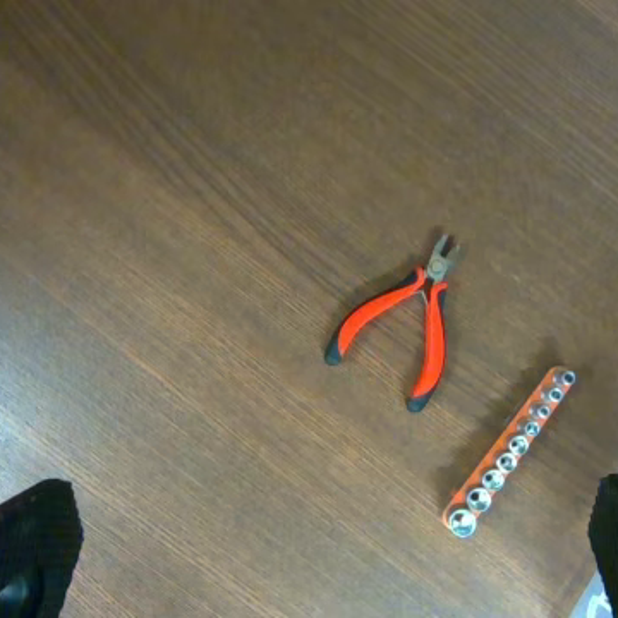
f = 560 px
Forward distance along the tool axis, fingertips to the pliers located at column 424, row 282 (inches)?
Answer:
9.9
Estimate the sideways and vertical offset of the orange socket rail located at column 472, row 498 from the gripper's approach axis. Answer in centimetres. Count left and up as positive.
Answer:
(-7.9, -17.4)
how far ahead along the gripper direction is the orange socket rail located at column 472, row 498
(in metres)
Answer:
0.178
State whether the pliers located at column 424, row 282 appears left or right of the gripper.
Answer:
right
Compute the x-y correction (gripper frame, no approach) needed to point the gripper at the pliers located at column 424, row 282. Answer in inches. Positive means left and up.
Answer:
(-2.1, -2.6)
